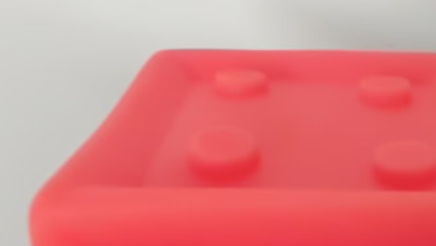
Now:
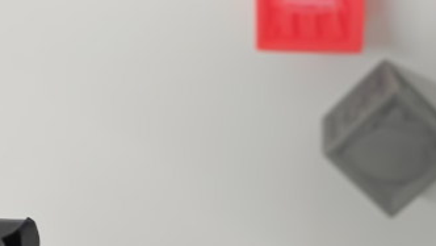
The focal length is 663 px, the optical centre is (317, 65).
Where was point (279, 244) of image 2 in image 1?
out of view
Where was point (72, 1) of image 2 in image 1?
out of view
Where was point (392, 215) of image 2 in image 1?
out of view
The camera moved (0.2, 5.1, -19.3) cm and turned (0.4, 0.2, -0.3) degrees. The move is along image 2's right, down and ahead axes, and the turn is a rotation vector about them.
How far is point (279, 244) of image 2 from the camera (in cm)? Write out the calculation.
Match in image 1: out of view, so can't triangulate
Depth ≈ 42.7 cm
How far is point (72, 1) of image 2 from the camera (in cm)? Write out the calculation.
Match in image 1: out of view, so can't triangulate
Depth ≈ 38.3 cm
